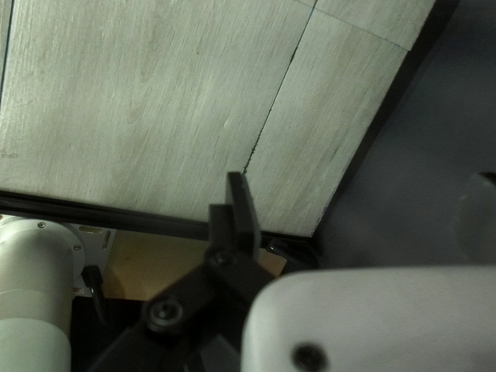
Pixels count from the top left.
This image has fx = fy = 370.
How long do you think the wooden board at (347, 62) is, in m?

The longest visible dimension of the wooden board at (347, 62) is 0.294 metres.

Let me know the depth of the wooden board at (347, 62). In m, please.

The wooden board at (347, 62) appears at a camera distance of 0.463 metres.

